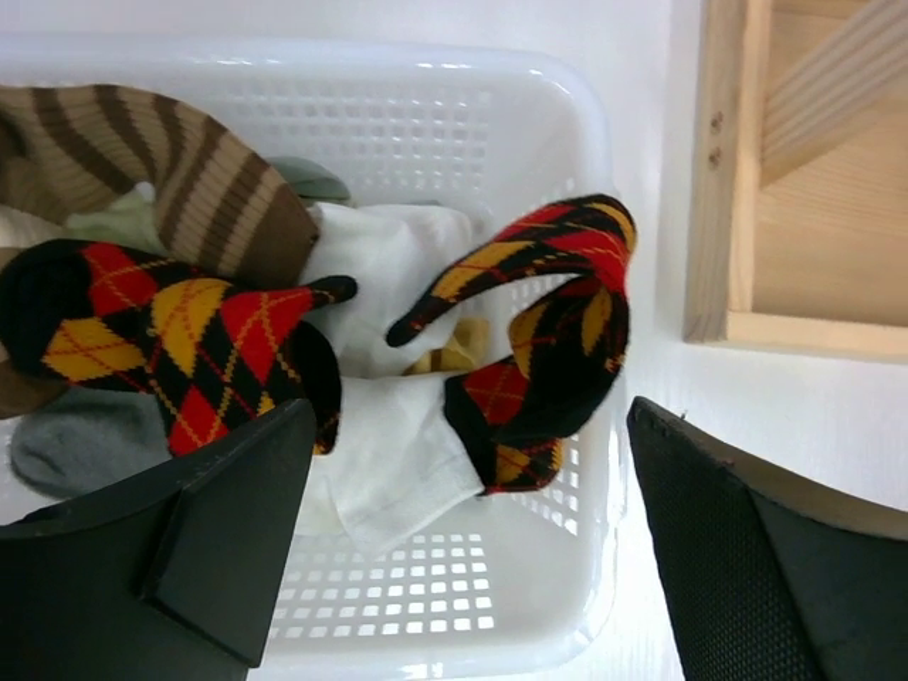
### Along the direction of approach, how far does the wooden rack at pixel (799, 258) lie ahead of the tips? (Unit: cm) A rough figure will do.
18 cm in the pointing direction.

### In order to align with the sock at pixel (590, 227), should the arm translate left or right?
That's right.

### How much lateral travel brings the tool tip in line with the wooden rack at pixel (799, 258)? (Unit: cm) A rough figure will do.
That's 21 cm right.

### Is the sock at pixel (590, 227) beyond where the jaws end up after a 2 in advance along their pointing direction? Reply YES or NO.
YES

